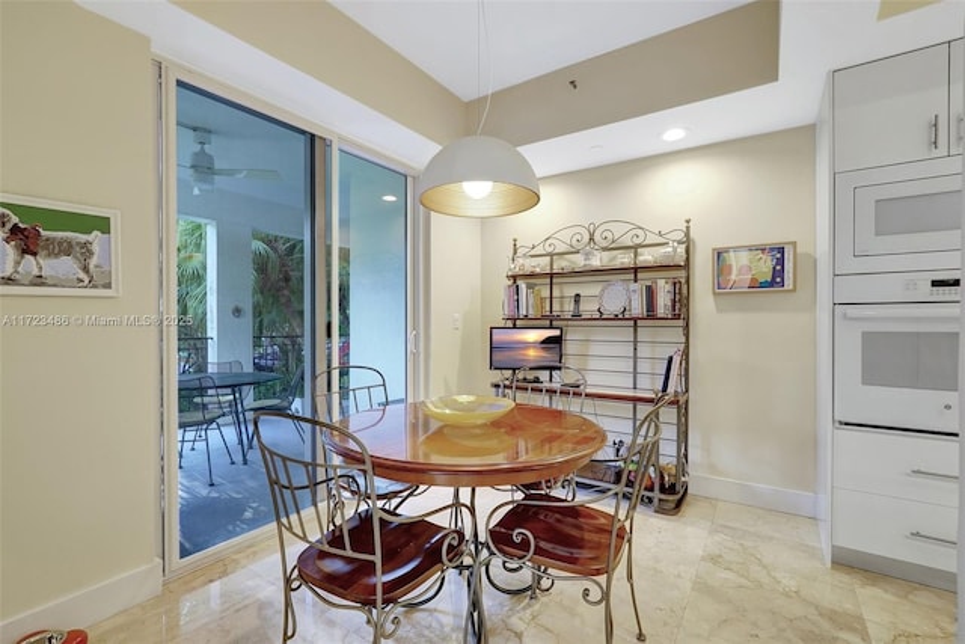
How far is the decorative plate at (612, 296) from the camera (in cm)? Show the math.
Endpoints: (613, 281), (613, 316)
Physical size ≈ 25.8 cm
Apparent size = 316 - 281 = 35 px
Focal length ≈ 430 px
Depth = focal length × physical size / apparent size = 430 × 25.8 / 35 = 317.0 cm
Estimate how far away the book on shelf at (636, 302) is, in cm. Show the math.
Endpoints: (637, 282), (635, 317)
Physical size ≈ 24.8 cm
Apparent size = √((637 - 635)² + (317 - 282)²) = 35 px
Depth = focal length × physical size / apparent size = 430 × 24.8 / 35 = 304.7 cm
